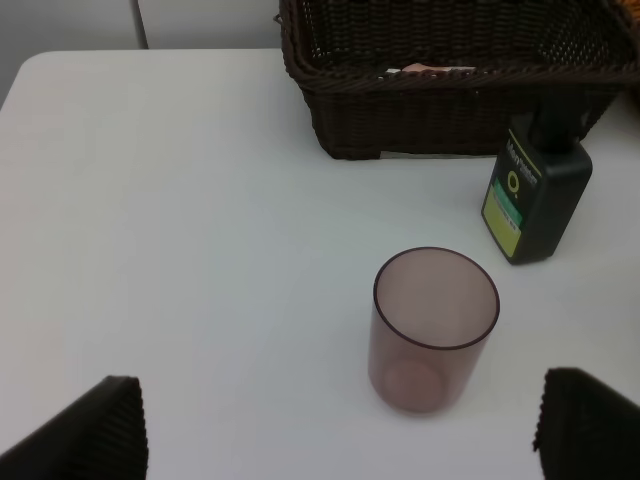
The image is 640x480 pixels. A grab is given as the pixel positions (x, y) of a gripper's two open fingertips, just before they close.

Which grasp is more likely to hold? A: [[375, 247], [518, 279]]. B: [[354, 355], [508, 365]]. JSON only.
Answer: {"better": "B", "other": "slips"}

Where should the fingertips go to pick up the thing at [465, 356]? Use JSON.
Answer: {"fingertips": [[354, 298], [508, 344]]}

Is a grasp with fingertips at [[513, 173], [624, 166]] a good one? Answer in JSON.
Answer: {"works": false, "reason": "misses"}

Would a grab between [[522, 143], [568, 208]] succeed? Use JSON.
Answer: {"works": false, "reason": "slips"}

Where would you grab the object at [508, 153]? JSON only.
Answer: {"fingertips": [[500, 137], [608, 134]]}

